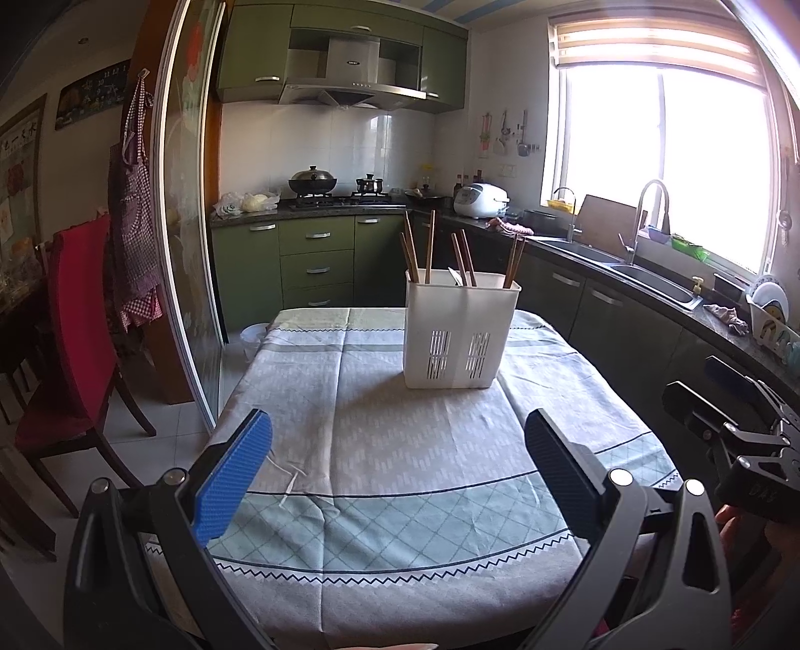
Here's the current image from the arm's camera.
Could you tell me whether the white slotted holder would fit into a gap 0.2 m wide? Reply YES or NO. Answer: YES
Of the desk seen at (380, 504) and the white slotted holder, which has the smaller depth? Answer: the desk
